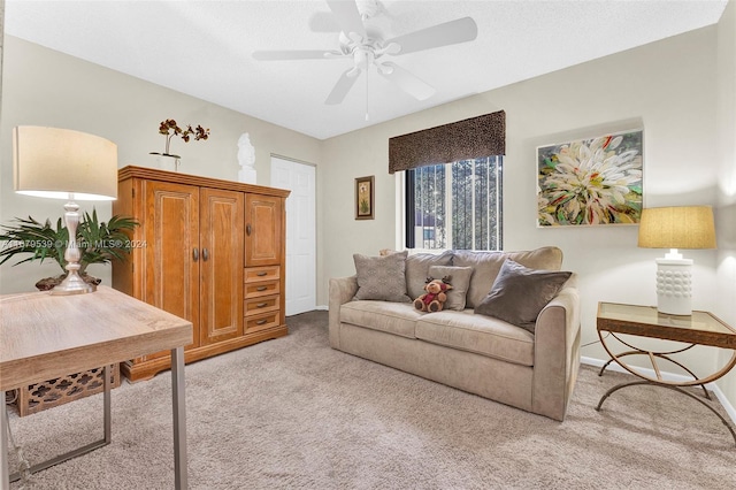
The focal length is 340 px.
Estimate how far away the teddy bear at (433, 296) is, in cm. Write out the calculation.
Opposite edges: (415, 308), (450, 276)
Actual size ≈ 37.5 cm
Size in pixels = √((450 - 415)² + (308 - 276)²) = 47 px
Distance from the camera = focal length × actual size / size in pixels = 340 × 37.5 / 47 = 271.3 cm
